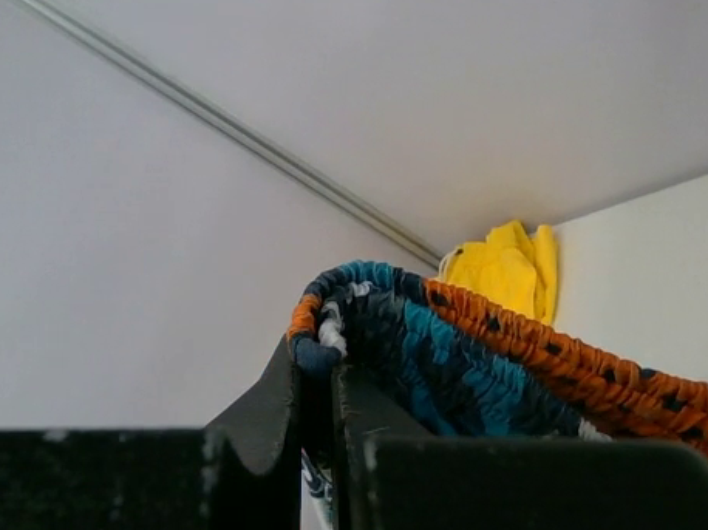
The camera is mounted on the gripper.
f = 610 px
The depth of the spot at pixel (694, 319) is 0.705 metres.
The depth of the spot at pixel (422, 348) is 0.146 metres.
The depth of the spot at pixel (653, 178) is 0.839 metres.
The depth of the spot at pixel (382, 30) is 0.747 metres.
